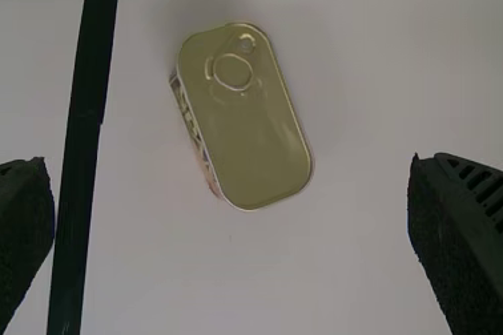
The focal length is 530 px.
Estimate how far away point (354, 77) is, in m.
0.355
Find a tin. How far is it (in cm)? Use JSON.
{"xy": [252, 132], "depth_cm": 28.4}
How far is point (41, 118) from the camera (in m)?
0.299
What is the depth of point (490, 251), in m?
0.082
